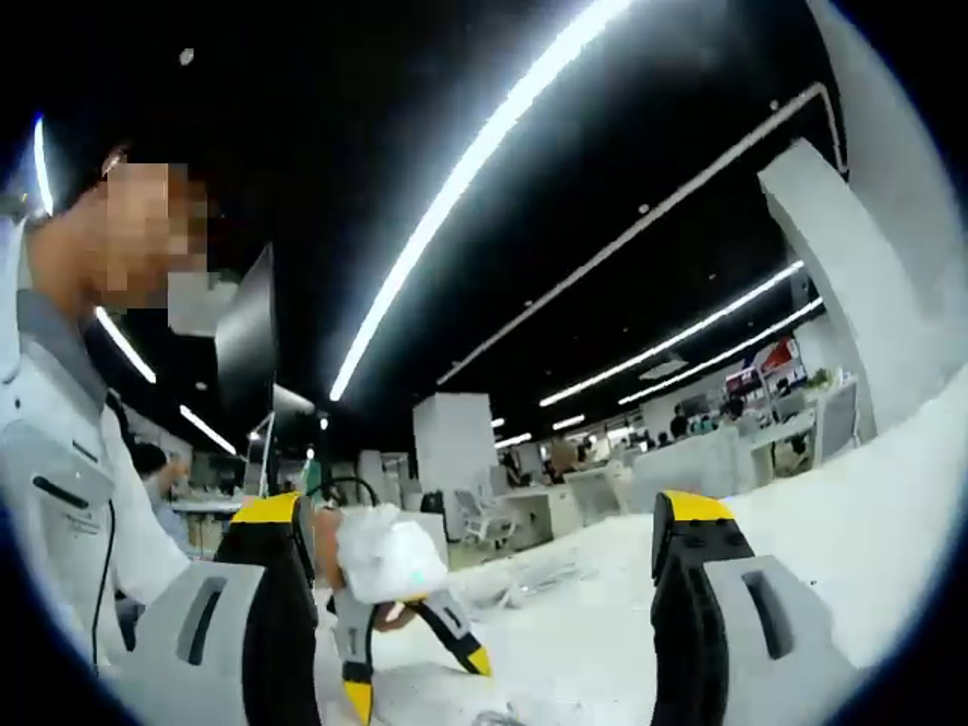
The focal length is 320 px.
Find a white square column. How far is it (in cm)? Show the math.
Location: (451, 422)
Endpoints: (419, 469), (496, 460)
Size in pixels = sqrt((496 - 419)**2 + (469 - 460)**2) = 78 px
Real size ~ 109.8 cm
Distance = focal length * real size / size in pixels = 320 * 109.8 / 78 = 450.5 cm
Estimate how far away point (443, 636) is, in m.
0.21
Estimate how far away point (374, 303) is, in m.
2.85
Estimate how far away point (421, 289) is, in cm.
282.8
